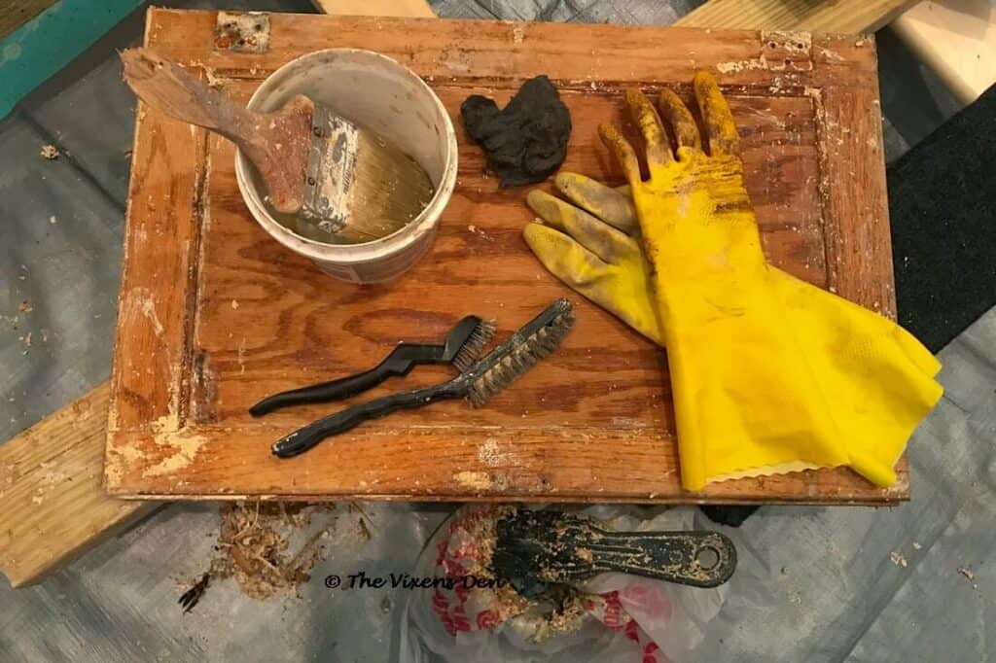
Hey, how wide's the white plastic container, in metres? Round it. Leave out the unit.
0.17
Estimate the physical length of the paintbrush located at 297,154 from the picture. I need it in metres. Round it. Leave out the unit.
0.24
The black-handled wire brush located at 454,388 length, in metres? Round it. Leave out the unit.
0.24
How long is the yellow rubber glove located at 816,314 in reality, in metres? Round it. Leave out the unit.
0.34
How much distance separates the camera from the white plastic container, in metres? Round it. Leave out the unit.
0.89
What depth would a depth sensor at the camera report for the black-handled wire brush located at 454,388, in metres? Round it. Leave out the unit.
0.89
